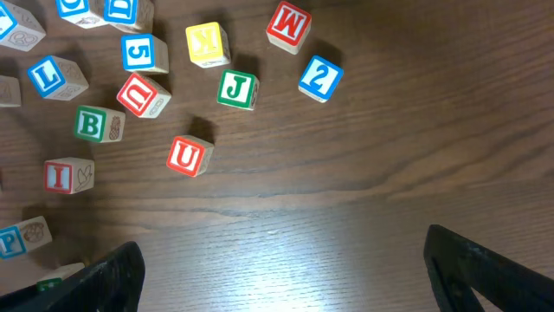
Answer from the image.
Query: Would the green cube seen at (x=239, y=86) be too wide for fingers opened to 80 mm?
Result: no
Query: Is the yellowish cube seen at (x=206, y=35) located up or down from the green cube seen at (x=239, y=86), as seen in the picture?
Result: up
